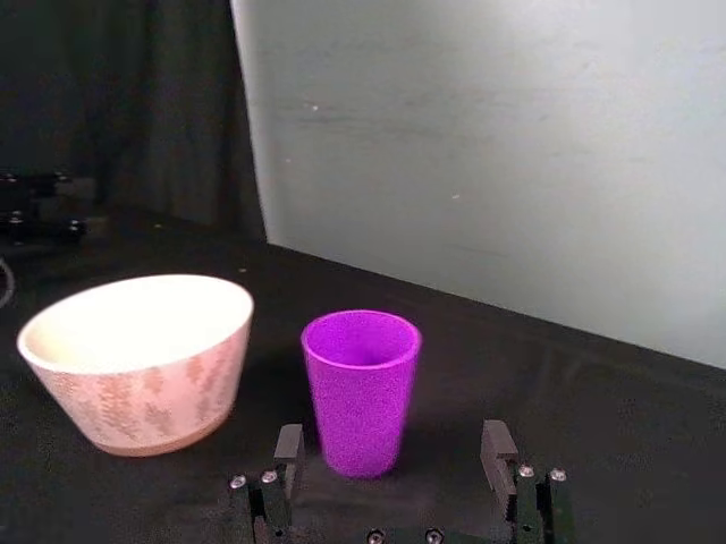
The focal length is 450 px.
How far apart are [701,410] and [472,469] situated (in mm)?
187

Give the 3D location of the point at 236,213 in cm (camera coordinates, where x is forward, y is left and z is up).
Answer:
(96.9, 27.3, 12.8)

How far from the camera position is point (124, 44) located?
0.82 m

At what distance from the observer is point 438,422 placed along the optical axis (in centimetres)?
31.8

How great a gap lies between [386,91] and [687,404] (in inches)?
25.87

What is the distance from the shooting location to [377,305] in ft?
1.55

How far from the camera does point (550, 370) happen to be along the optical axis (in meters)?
0.37

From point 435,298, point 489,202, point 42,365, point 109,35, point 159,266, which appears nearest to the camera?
point 42,365

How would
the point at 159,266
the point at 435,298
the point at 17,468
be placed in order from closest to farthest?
the point at 17,468, the point at 435,298, the point at 159,266

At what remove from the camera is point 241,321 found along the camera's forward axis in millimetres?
278

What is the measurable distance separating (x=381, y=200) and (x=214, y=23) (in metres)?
0.48

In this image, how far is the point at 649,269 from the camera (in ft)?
2.09

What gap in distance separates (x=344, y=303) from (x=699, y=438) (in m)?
0.31

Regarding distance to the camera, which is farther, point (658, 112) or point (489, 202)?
point (489, 202)

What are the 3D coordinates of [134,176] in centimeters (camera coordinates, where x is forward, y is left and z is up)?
(90.9, 46.6, 19.8)

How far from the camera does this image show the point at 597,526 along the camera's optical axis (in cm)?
24.3

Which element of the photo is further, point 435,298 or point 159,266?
point 159,266

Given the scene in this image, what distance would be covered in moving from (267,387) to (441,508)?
165mm

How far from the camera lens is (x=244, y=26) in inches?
37.13

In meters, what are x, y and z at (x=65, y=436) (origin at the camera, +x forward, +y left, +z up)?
(0.300, 0.202, -0.112)

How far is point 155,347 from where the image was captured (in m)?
0.34

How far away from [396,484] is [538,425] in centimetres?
11.8

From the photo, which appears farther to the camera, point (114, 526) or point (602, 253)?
point (602, 253)
